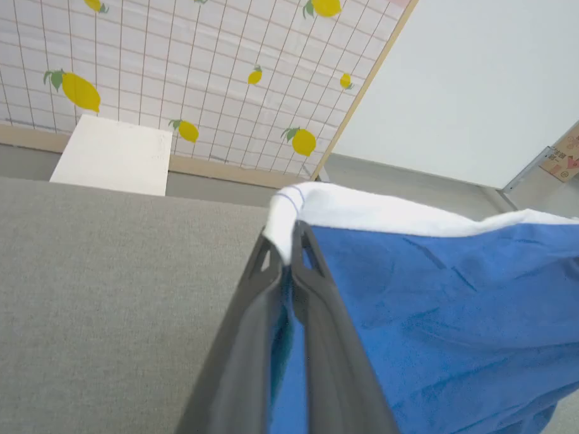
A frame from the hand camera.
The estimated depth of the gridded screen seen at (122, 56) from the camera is 0.640 metres.
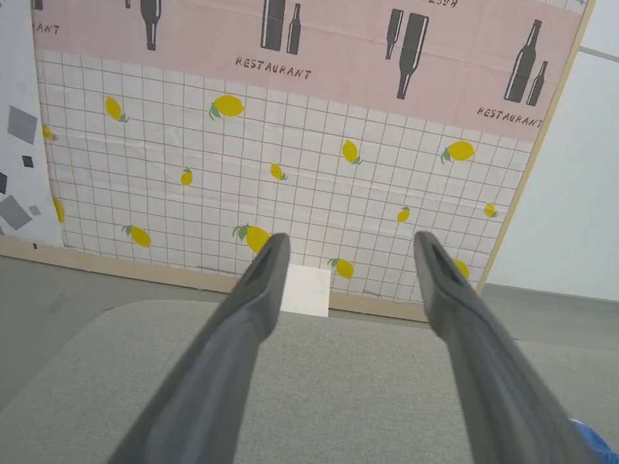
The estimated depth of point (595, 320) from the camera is 1.102 metres.
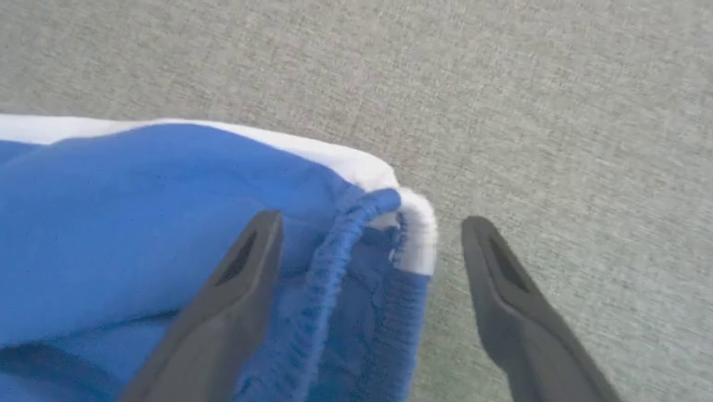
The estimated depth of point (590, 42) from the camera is 0.136 metres.
